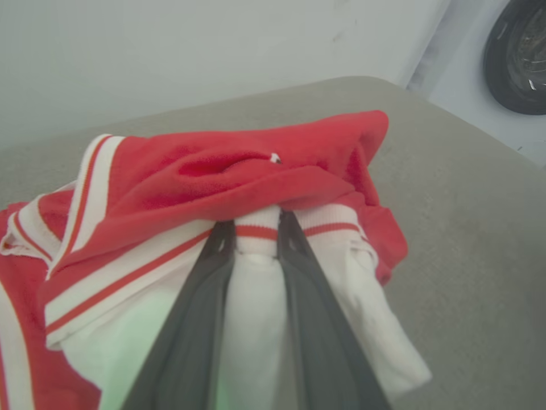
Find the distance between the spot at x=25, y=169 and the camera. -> The depth is 24.1 cm.
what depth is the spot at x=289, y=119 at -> 38.8 cm from the camera.
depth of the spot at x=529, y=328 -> Estimated at 22.8 cm.
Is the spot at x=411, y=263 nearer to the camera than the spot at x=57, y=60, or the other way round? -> Looks like the spot at x=411, y=263.
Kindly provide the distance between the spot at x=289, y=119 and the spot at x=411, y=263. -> About 24.6 cm.
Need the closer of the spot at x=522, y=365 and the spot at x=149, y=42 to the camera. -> The spot at x=522, y=365 sits closer.
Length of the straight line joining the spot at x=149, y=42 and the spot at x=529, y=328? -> 55.6 cm or so.
